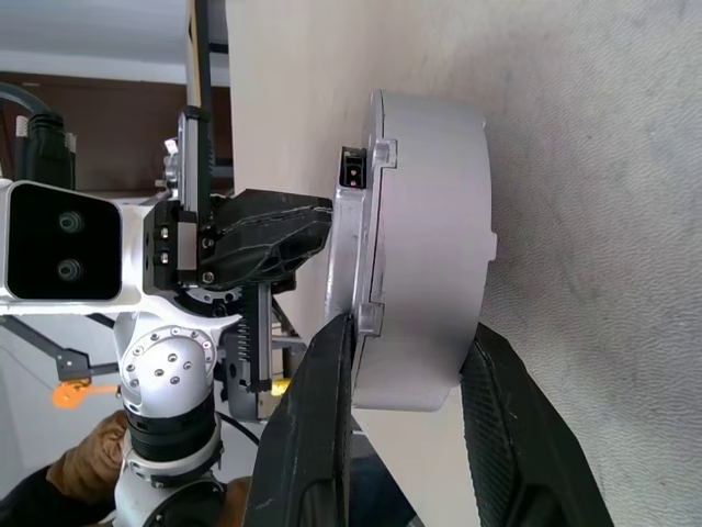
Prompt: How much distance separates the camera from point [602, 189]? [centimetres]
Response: 10.1

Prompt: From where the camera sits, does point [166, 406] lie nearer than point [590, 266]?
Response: nope

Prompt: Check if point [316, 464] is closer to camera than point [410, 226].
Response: yep

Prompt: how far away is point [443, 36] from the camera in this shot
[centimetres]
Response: 15.5

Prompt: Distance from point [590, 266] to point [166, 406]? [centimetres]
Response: 24.6

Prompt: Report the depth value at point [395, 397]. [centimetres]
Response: 9.5

